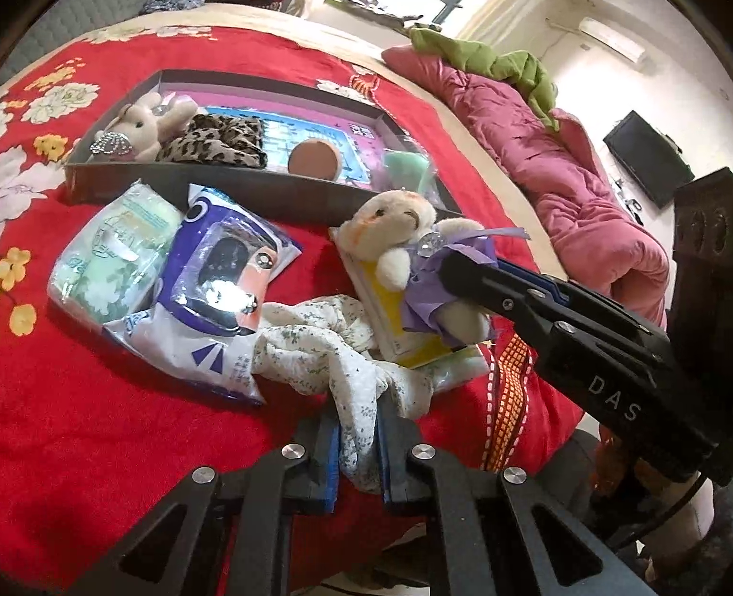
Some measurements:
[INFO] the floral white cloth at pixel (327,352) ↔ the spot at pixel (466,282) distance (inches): 3
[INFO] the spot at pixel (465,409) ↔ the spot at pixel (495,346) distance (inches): 3
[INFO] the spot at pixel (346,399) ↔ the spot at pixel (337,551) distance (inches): 3
